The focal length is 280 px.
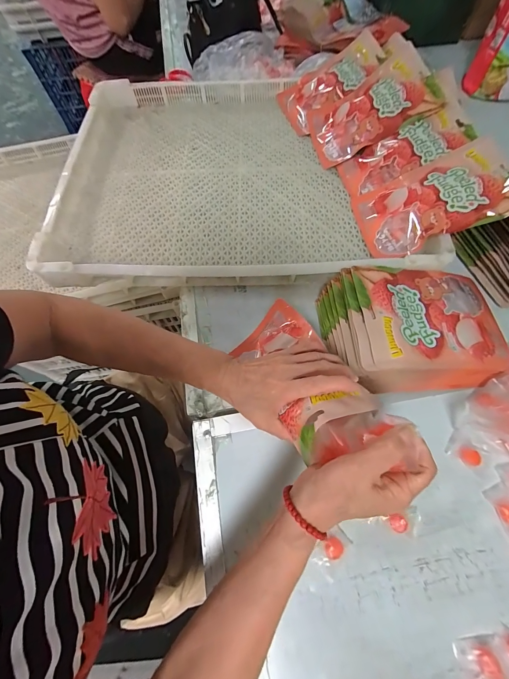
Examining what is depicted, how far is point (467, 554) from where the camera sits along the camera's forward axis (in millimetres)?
334

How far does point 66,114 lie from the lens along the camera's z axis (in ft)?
5.46

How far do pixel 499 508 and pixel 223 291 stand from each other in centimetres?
47.4

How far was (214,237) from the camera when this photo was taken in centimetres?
50.9

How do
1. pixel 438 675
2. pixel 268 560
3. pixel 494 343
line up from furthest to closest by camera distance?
1. pixel 494 343
2. pixel 438 675
3. pixel 268 560

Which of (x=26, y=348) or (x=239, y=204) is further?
(x=239, y=204)

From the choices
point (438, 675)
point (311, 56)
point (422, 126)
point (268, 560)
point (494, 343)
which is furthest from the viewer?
point (311, 56)

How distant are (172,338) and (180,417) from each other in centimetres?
21.4

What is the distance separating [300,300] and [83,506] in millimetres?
381

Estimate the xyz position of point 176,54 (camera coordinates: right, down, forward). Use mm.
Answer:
(-222, -806, 803)

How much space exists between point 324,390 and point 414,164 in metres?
0.45

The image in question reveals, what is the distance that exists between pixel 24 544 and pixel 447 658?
0.43m

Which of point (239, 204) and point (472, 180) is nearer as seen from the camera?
point (472, 180)

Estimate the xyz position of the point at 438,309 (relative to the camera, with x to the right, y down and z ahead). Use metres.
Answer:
(0.262, -0.042, 0.404)

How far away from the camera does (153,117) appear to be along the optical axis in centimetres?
69.1

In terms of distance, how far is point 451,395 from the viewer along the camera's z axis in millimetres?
401

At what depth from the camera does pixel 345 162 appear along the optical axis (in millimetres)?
549

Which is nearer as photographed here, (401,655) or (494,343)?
(401,655)

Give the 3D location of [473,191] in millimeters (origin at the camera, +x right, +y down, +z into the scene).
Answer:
(320, -216, 414)

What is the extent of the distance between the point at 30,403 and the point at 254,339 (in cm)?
27.7

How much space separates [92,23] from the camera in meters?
0.89

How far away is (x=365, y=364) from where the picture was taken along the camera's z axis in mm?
357

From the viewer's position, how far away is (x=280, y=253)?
0.49 metres
